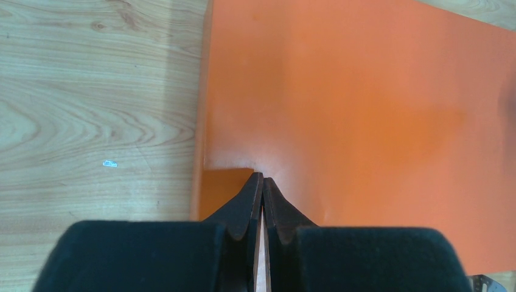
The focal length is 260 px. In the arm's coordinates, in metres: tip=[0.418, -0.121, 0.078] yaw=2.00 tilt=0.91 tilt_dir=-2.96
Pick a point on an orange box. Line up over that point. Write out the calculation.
Orange box: pixel (357, 95)
Going straight down, the gripper lands at: (261, 181)
Error right in the picture ~ 0.060 m
Error up in the picture ~ 0.053 m
Picture right, in the arm's axes = (cos(yaw), sin(yaw)) = (cos(2.00), sin(2.00)) = (-0.416, 0.909)
Picture up, in the arm's axes = (-sin(yaw), cos(yaw)) = (-0.909, -0.416)
Move = error right * picture right + error up * picture up = 0.060 * (-0.416, 0.909) + 0.053 * (-0.909, -0.416) = (-0.073, 0.032) m
Goal = tip + move = (0.418, -0.121) + (-0.073, 0.032) = (0.345, -0.089) m
Distance to move = sqrt((-0.073)**2 + 0.032**2) = 0.080 m
Lined up before moving (within 0.02 m)? 0.080 >= 0.02, so no
